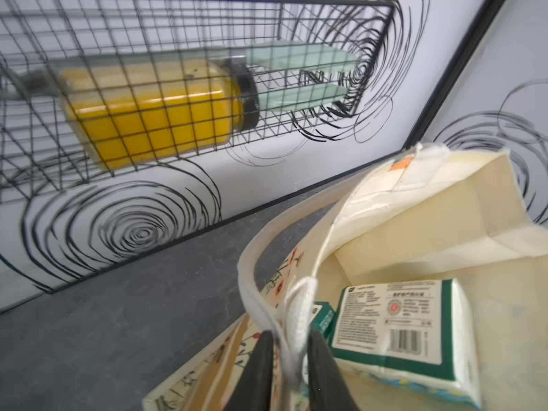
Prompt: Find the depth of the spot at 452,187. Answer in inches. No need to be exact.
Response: 7 inches

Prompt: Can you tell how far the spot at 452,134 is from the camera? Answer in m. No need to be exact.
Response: 0.60 meters

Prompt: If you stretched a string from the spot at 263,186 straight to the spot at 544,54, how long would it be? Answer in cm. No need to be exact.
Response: 62 centimeters

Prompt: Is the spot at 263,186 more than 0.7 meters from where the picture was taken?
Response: Nope

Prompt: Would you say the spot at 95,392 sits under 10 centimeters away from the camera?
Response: Nope

